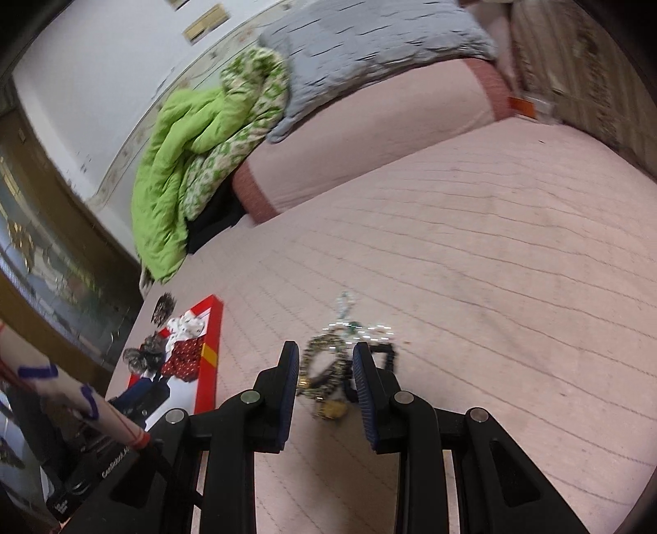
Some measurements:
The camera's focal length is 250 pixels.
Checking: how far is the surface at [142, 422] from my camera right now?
Approximately 14.2 centimeters
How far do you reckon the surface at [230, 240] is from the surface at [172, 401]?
Approximately 46.0 centimeters
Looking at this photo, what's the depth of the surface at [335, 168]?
Approximately 55.2 centimeters
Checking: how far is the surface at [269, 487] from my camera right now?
Approximately 17.2 centimeters
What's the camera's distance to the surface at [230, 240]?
Approximately 65.9 centimeters
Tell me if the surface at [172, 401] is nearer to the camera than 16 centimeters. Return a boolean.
False
